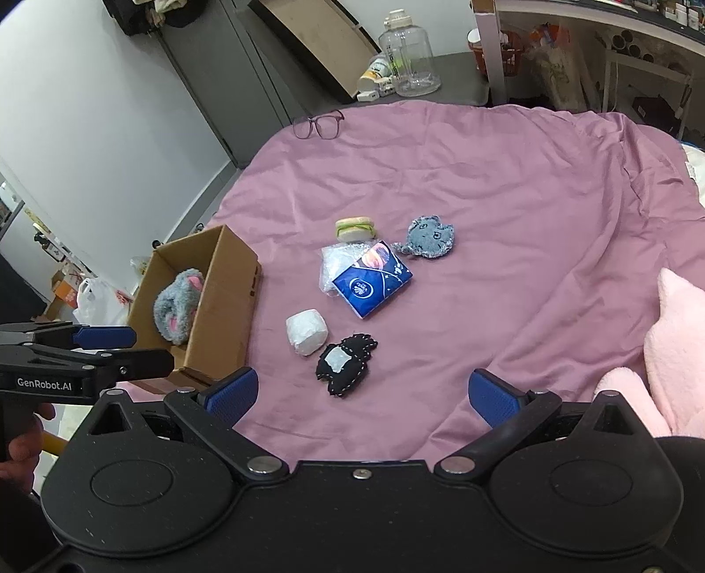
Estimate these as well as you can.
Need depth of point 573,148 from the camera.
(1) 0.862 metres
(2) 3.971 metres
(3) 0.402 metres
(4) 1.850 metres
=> 3
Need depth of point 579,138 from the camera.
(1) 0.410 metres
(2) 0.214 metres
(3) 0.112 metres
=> 1
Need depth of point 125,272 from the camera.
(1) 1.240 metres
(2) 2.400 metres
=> 1
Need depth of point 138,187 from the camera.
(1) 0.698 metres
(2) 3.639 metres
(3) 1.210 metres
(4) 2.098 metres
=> 3
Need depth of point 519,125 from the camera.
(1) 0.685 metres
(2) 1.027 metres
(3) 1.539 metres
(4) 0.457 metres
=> 4
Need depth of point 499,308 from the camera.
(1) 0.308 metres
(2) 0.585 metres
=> 1
